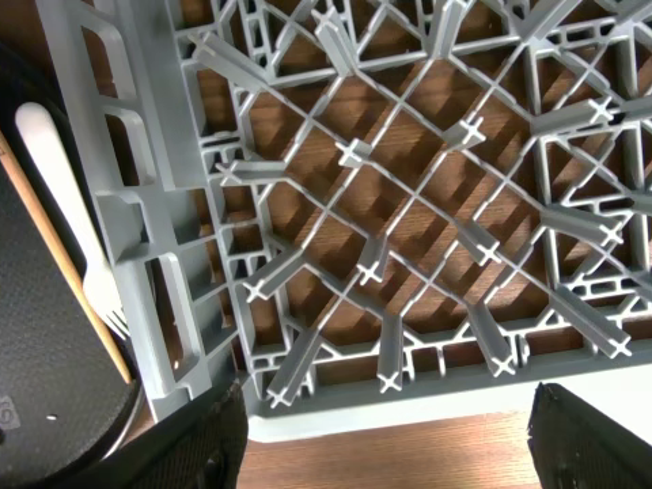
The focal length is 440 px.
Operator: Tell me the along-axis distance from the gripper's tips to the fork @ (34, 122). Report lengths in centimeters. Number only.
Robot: 21
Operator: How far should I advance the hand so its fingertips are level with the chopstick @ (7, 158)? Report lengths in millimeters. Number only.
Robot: 208
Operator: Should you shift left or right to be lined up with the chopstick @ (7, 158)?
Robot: left
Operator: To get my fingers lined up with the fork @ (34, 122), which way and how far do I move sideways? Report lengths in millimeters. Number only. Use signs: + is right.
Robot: -226
